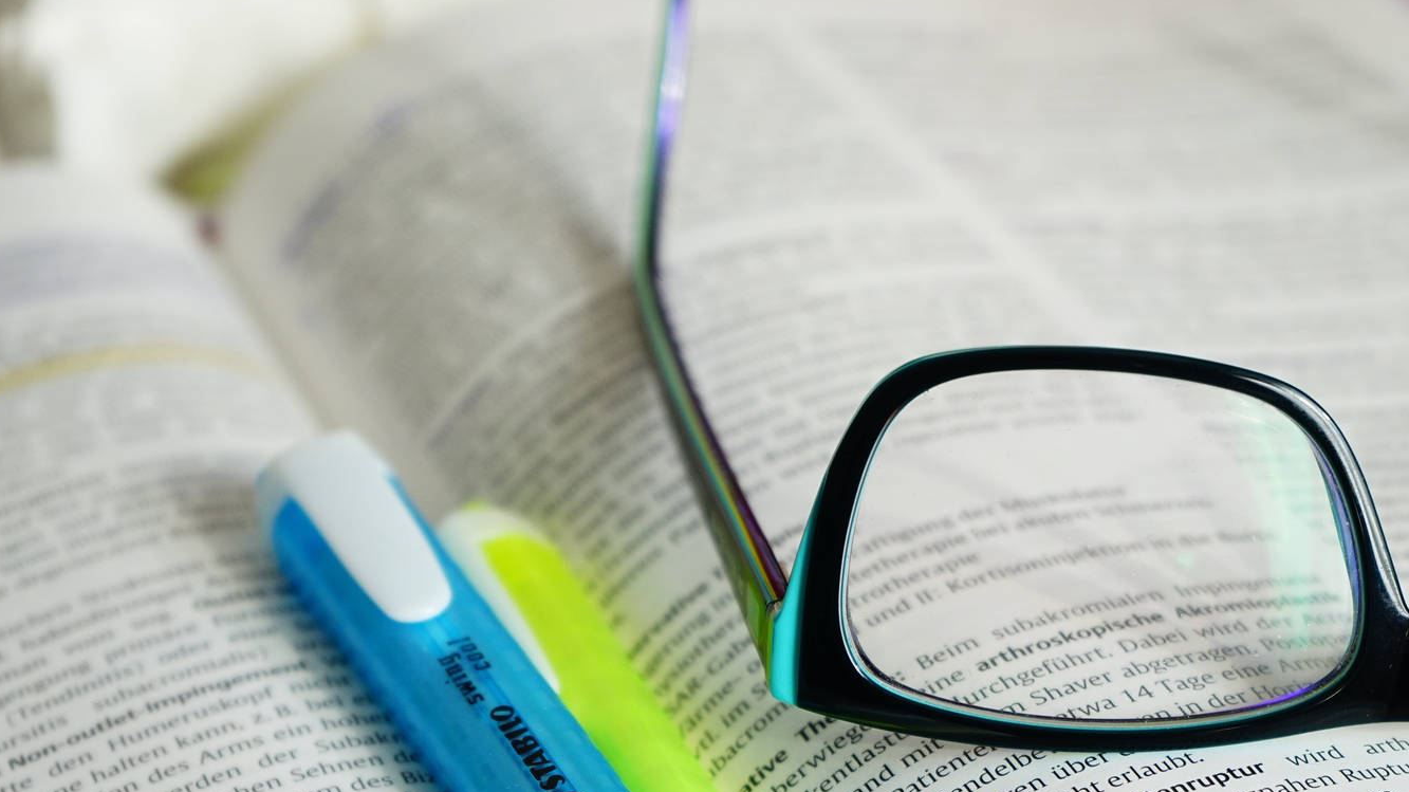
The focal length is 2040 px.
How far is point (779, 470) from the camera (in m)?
0.255
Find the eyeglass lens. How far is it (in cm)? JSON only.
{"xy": [1097, 548], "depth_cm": 24.0}
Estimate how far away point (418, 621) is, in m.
0.231
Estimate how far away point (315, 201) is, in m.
0.324
